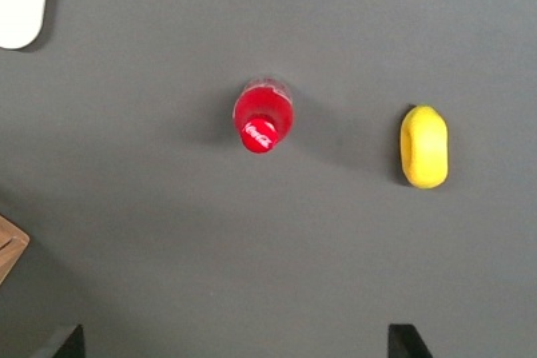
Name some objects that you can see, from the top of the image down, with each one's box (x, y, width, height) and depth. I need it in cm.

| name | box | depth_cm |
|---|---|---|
| red bottle | [232, 77, 62, 77] | 37.8 |
| yellow object | [399, 106, 49, 82] | 50.5 |

